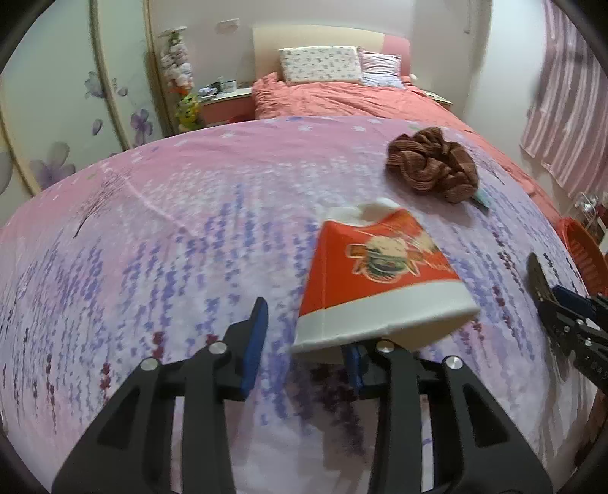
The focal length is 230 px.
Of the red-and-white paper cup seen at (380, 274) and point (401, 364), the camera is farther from the red-and-white paper cup seen at (380, 274).
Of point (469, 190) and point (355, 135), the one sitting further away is point (355, 135).
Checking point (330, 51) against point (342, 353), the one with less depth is point (342, 353).
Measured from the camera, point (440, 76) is 67 in away.
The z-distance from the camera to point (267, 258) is 6 in.
